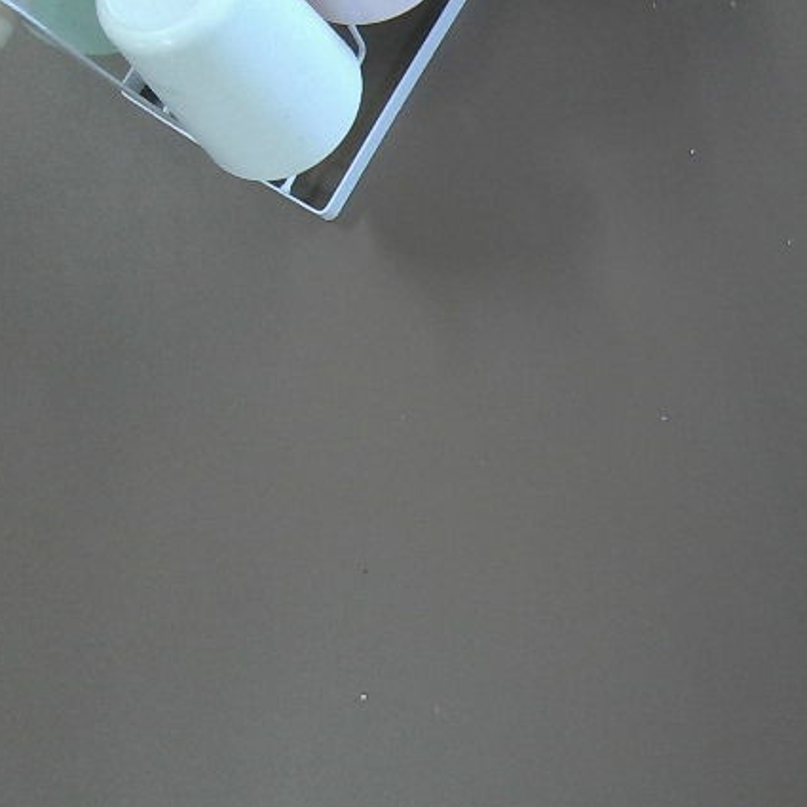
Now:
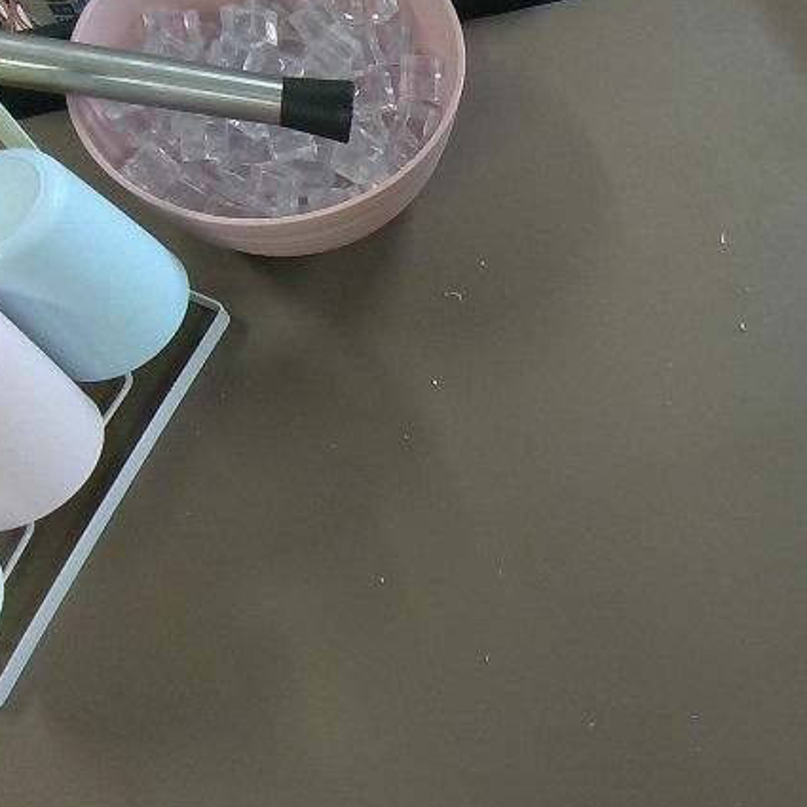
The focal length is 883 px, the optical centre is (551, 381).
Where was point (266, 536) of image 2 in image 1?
[581, 91]
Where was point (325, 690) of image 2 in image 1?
[628, 246]
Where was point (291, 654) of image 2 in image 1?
[598, 208]
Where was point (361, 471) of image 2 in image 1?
[682, 36]
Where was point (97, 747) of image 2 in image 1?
[418, 265]
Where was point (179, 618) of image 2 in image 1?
[494, 160]
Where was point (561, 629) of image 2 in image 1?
out of view
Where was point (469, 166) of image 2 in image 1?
out of view
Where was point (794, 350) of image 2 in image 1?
out of view
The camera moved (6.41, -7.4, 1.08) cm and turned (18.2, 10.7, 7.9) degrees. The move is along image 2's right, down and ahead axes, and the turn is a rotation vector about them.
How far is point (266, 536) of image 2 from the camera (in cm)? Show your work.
Match in image 1: (581, 91)
Lens distortion: small
Without the rotation = (581, 91) rotated by (-18.2, -10.7, -7.9) degrees = (397, 389)
Parallax in y = 389 − 536 = -147 px
Pixels from centre = 389 − 381 = 8 px
Depth = (focal length × move down − pixels from centre × move ahead) ÷ parallax = (883 × (-7.4) − 8 × 1.08) ÷ (-147) = (-6534.2 − 8.64) ÷ (-147) = -6542.84 ÷ (-147) = 44.5 cm
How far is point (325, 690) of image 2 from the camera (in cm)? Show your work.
Match in image 1: (628, 246)
Lens distortion: small
Without the rotation = (628, 246) rotated by (-18.2, -10.7, -7.9) degrees = (462, 531)
Parallax in y = 531 − 690 = -159 px
Pixels from centre = 531 − 381 = 150 px
Depth = (focal length × move down − pixels from centre × move ahead) ÷ parallax = (883 × (-7.4) − 150 × 1.08) ÷ (-159) = (-6534.2 − 162) ÷ (-159) = -6696.2 ÷ (-159) = 42.1 cm
